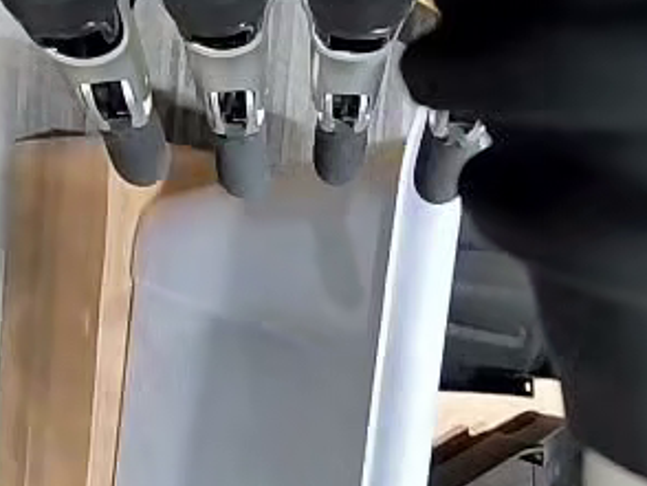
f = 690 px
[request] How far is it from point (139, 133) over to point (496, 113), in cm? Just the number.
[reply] 11.3
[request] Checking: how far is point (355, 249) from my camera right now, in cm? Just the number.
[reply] 32.4
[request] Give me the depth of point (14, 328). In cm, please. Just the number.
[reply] 55.8
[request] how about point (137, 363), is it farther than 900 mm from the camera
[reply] no
